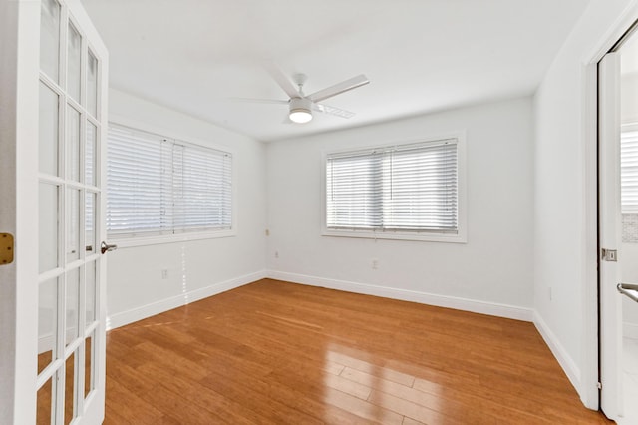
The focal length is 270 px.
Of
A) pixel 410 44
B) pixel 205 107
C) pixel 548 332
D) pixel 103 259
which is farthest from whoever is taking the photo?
pixel 205 107

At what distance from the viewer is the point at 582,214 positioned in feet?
5.50

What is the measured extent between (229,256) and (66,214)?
313cm

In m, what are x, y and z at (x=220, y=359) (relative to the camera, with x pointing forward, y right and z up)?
(2.18, -0.79, -1.18)

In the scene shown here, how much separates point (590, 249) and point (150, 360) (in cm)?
318

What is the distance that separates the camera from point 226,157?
4.12 metres

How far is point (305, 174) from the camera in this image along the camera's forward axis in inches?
175

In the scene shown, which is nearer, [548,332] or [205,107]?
[548,332]

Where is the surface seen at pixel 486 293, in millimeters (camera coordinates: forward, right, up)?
(3111, 1923, -930)

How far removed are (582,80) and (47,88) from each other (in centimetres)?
274

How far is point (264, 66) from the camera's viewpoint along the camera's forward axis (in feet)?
7.23

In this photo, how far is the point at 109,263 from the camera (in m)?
2.78

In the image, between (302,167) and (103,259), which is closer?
(103,259)

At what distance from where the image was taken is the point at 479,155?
10.3 ft

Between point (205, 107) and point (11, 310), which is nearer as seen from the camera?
point (11, 310)

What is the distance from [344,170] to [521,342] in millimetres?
2851

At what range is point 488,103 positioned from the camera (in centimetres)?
309

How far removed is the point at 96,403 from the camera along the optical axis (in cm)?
140

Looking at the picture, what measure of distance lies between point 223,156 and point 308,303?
246cm

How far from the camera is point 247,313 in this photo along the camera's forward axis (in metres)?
3.15

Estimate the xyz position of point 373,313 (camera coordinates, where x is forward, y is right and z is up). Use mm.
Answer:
(3152, 630, -1173)

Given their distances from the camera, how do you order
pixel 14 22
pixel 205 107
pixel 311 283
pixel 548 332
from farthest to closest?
pixel 311 283
pixel 205 107
pixel 548 332
pixel 14 22

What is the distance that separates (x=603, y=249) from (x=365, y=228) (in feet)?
8.32
